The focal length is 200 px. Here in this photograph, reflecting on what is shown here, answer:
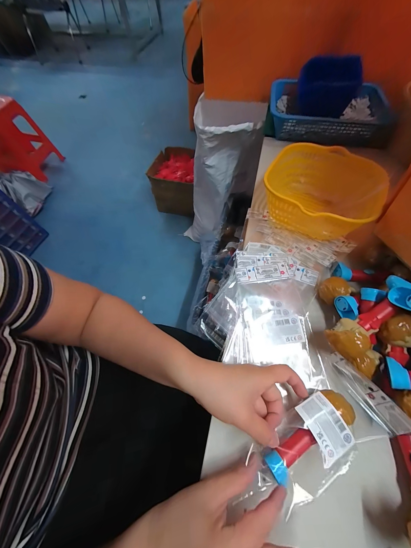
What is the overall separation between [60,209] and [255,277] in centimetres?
165.2

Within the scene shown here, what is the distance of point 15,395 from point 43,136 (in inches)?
82.37

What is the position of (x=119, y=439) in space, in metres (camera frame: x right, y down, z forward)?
(-0.152, 0.293, 0.358)

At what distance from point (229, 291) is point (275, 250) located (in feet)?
0.39

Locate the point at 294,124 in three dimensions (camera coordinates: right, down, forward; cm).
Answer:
(22.0, -36.7, 49.8)

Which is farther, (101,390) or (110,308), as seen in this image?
(101,390)

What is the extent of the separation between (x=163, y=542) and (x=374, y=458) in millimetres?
246

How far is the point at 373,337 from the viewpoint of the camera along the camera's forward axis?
27.9cm

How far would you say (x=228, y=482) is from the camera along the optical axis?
8.47 inches

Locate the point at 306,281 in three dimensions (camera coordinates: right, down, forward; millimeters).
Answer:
(174, 14, 347)

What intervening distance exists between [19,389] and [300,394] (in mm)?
315

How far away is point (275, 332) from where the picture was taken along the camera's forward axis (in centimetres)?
31.5

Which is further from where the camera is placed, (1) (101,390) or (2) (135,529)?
(1) (101,390)

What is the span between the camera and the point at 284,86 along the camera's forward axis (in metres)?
0.55

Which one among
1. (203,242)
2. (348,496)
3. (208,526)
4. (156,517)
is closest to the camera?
(208,526)

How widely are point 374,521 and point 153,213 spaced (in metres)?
1.59

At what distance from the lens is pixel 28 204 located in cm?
134.1

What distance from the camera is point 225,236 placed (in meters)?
0.80

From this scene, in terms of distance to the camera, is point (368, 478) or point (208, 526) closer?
point (208, 526)

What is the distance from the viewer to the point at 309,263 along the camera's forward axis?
362mm

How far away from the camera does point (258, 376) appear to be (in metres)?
0.23

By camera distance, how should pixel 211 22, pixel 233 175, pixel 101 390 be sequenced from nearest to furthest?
pixel 101 390
pixel 211 22
pixel 233 175

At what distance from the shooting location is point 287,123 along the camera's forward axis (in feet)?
1.63
